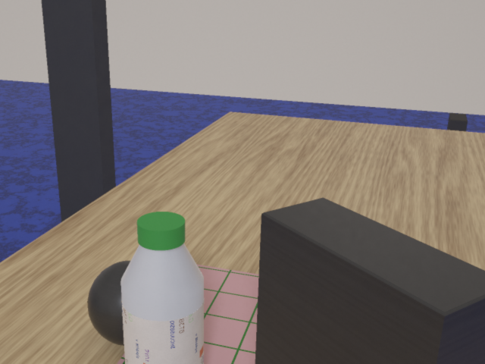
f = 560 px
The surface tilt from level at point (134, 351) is 90 degrees.
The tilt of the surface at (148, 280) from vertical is 27 degrees.
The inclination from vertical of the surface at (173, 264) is 27 degrees.
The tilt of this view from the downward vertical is 70 degrees.
